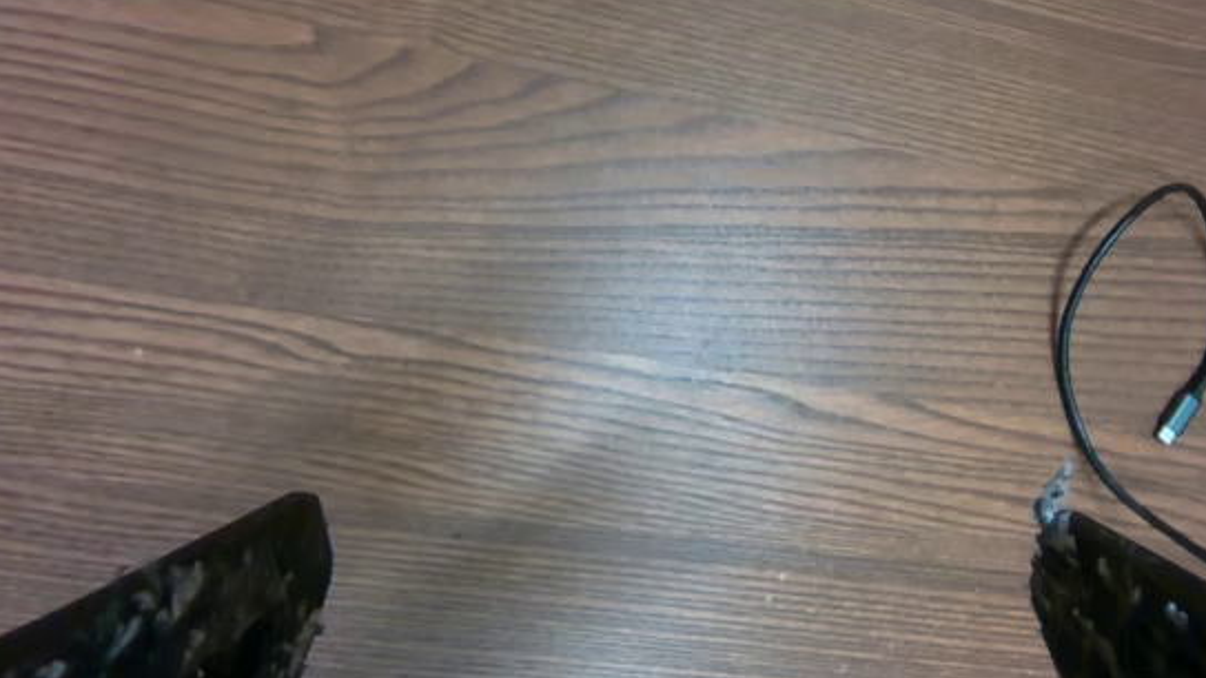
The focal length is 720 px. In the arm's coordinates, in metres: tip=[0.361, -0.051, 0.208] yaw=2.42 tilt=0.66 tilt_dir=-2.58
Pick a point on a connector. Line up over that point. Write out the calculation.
Connector: pixel (1187, 402)
Where the gripper would land: (578, 451)
Offset right in the picture ≈ 0.303 m
Offset up in the picture ≈ 0.023 m
Picture right, in the arm's axes = (cos(yaw), sin(yaw)) = (cos(2.42), sin(2.42)) = (-0.751, 0.661)
Picture up, in the arm's axes = (-sin(yaw), cos(yaw)) = (-0.661, -0.751)
Move = offset right · picture right + offset up · picture up = 0.303 · (-0.751, 0.661) + 0.023 · (-0.661, -0.751) = (-0.243, 0.183) m
Goal = tip + move = (0.361, -0.051) + (-0.243, 0.183) = (0.118, 0.132) m
Length of the move = √((-0.243)² + 0.183²) = 0.304 m
Already lined up (within 0.02 m)? 0.304 ≥ 0.02, so no
